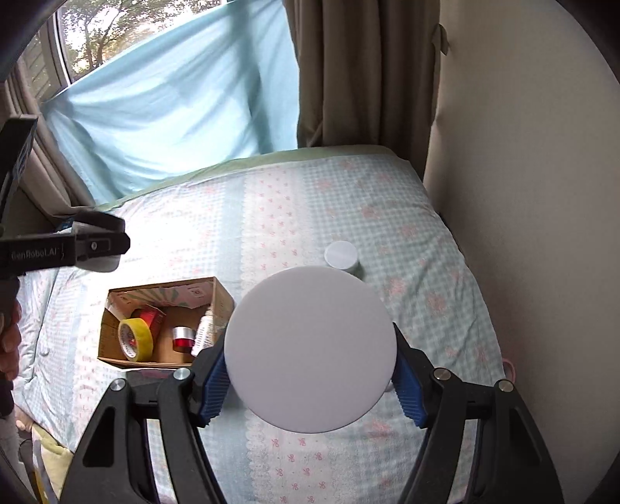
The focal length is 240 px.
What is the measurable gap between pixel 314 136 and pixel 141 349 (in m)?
0.840

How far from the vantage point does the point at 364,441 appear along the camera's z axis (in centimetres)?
31.4

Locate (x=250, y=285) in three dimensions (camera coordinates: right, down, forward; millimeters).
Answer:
(-132, 43, 505)

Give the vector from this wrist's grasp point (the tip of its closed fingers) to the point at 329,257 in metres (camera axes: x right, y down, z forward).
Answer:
(0.037, -0.053, 0.351)

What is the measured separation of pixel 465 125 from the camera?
20.20 inches

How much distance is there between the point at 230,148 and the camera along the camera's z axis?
0.953 m

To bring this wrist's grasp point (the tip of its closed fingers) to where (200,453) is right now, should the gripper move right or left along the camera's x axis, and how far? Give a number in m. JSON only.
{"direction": "left", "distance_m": 0.030}

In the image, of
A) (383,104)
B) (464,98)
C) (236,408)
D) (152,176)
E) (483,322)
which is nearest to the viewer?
(236,408)

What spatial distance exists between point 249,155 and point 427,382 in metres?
1.134

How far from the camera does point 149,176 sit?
972 mm

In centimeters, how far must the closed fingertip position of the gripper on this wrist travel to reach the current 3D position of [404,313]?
36.2

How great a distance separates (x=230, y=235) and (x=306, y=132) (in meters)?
0.494

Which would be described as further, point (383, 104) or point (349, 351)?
point (383, 104)

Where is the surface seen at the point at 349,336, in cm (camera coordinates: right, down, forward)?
(1.4, 2.6, 8.5)

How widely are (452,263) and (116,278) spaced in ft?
3.058

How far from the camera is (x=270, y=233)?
0.576 meters

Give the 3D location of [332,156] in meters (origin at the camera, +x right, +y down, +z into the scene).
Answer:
(0.071, -0.360, 0.725)

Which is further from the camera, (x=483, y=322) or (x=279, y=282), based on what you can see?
(x=483, y=322)

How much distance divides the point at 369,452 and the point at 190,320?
0.445 metres

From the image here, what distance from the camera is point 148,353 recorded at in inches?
15.67

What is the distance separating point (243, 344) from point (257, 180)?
68.5 centimetres

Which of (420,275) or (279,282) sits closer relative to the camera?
(279,282)

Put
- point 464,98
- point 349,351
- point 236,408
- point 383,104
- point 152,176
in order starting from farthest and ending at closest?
point 152,176 > point 383,104 > point 464,98 > point 236,408 > point 349,351

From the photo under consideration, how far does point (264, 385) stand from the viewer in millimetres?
79

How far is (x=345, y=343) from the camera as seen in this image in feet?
0.275

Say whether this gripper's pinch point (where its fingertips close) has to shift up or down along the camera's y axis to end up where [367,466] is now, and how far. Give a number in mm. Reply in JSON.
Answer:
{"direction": "down", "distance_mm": 303}

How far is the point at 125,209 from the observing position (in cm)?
71.2
